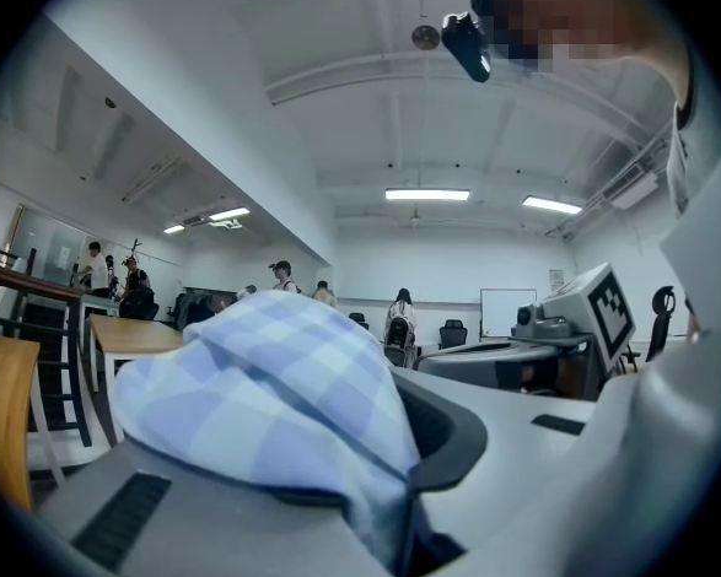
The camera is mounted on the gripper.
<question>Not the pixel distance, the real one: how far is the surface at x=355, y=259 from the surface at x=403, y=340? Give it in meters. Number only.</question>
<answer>1.984</answer>
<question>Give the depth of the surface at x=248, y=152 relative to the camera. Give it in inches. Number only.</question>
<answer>51.3</answer>
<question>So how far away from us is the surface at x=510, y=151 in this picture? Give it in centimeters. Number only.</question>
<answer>178.2</answer>
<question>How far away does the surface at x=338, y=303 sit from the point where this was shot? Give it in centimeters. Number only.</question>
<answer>363.0</answer>
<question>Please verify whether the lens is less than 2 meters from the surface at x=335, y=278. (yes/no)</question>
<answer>no</answer>
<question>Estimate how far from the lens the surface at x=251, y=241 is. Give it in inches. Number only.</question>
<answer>166.3</answer>
